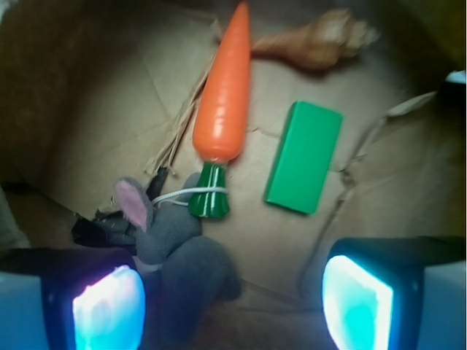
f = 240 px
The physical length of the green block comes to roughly 2.4in.
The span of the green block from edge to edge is 1.2in.
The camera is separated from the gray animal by 4.7in.
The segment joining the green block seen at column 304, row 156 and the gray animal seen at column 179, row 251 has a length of 3.4in.
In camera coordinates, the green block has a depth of 5.4in.
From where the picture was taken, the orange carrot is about 5.2in away.
